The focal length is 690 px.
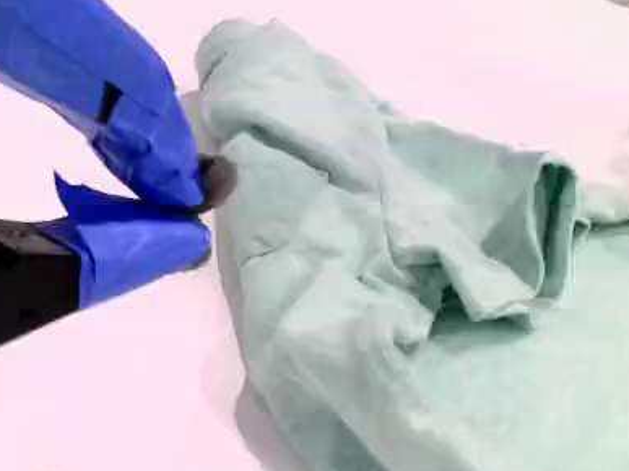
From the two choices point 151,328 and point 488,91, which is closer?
point 151,328

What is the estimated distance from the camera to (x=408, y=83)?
1.138ft

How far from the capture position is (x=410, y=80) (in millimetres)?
351

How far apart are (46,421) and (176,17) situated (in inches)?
11.30

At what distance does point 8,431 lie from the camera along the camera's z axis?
0.160 metres

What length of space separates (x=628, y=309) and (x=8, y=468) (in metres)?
0.178

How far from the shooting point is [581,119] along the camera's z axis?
0.335 metres

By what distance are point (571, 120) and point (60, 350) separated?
0.254 metres

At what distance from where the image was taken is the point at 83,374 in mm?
176

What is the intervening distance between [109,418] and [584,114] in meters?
0.270

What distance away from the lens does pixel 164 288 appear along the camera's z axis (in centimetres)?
20.7

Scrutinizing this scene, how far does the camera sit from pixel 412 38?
39.9 centimetres

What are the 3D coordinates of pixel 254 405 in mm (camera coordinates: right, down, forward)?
(-15, 47, 175)

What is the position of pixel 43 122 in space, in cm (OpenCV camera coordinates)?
(-10.8, -4.9, 27.3)

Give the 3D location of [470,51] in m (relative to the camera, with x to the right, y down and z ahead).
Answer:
(0.084, -0.111, 0.391)

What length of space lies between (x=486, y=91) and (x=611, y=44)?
0.120m

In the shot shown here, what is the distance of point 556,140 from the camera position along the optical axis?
31.5 cm

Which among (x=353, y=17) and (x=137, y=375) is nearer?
(x=137, y=375)

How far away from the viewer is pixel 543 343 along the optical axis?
201 millimetres

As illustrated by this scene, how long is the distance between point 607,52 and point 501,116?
0.122m

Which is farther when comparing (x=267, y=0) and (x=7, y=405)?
(x=267, y=0)
